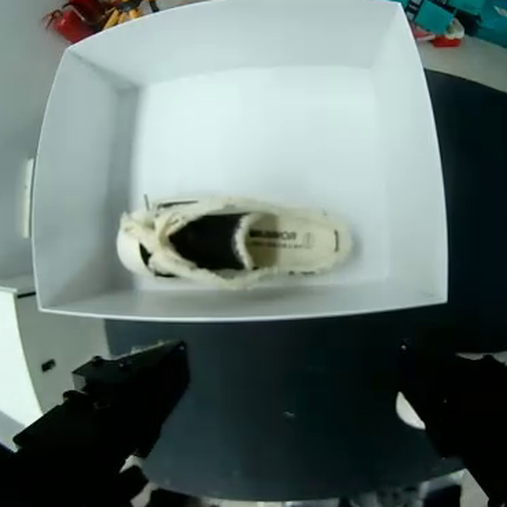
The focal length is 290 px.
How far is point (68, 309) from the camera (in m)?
0.220
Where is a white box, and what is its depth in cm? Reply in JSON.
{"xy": [278, 99], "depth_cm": 33.8}
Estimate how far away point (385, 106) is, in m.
0.304
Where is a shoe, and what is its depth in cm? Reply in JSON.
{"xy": [226, 243], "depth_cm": 30.2}
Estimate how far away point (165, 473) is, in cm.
34.8
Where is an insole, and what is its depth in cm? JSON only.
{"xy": [287, 243], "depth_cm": 32.1}
